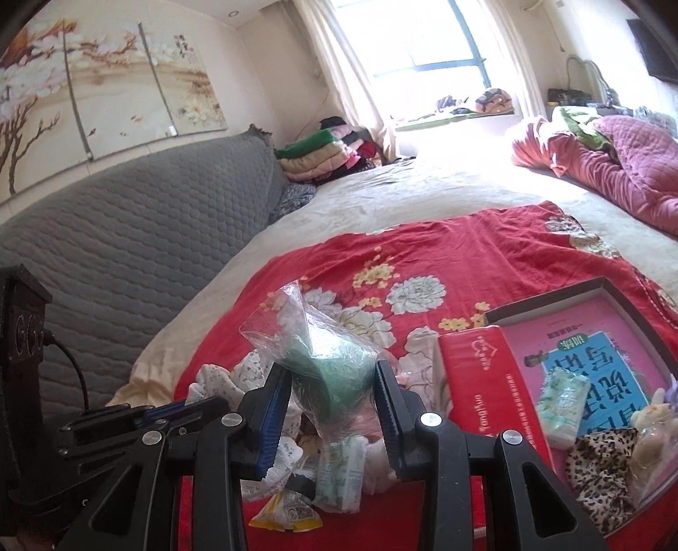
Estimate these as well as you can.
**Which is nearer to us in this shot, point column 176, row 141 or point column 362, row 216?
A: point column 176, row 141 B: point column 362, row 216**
B: point column 362, row 216

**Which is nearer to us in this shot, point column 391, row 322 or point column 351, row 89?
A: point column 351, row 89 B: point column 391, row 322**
B: point column 391, row 322

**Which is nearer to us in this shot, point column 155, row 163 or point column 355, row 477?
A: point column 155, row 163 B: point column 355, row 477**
B: point column 355, row 477

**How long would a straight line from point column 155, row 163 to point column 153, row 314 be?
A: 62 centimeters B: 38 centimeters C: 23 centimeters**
A: 62 centimeters

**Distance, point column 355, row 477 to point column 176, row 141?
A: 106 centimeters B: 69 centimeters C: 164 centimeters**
C: 164 centimeters

